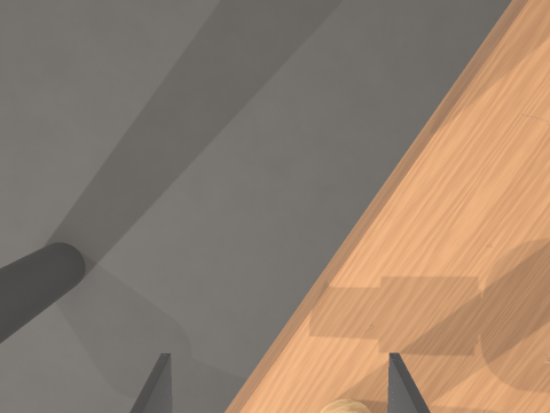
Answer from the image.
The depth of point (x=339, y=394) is 24.3 centimetres.
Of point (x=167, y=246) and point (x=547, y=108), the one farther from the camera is point (x=167, y=246).
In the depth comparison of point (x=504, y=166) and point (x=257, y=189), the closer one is point (x=504, y=166).
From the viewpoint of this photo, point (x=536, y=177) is 23.1 centimetres away.
